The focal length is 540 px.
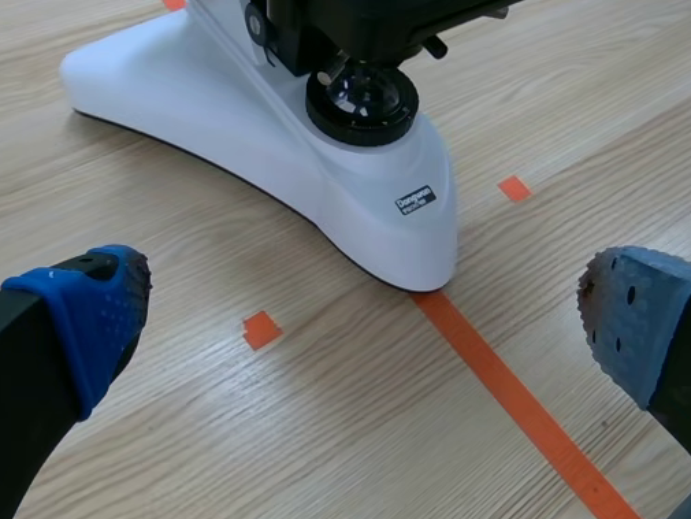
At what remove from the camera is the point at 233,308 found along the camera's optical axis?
316mm

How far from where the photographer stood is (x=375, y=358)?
1.019ft

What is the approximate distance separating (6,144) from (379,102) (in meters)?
0.260

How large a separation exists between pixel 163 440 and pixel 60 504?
5.4 cm

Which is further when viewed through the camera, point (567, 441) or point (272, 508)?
point (567, 441)

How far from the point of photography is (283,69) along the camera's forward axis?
0.324 meters

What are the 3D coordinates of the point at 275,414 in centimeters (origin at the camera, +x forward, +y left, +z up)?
(28.5, 3.8, -8.3)

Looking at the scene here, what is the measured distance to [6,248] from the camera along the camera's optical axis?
1.041ft

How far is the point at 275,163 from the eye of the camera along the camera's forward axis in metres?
0.320

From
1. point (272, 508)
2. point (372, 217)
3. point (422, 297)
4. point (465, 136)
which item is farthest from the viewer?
point (465, 136)

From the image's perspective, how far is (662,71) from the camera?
19.71 inches

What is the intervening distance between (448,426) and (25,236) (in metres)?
0.277

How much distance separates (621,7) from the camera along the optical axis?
54.9 centimetres

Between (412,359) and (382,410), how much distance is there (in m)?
0.036

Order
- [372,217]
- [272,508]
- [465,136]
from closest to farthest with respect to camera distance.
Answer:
[272,508], [372,217], [465,136]

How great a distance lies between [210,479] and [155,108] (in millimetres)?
226

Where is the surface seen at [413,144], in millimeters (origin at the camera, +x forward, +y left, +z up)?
(312, -39, 66)

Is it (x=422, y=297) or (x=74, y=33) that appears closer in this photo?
(x=422, y=297)

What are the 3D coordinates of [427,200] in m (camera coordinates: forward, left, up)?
(0.308, -0.046, 0.033)

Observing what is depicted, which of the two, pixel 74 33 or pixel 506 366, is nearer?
pixel 506 366

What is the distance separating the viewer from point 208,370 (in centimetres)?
29.3

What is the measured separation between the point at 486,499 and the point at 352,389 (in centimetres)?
8.9

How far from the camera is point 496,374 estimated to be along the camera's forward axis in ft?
1.034
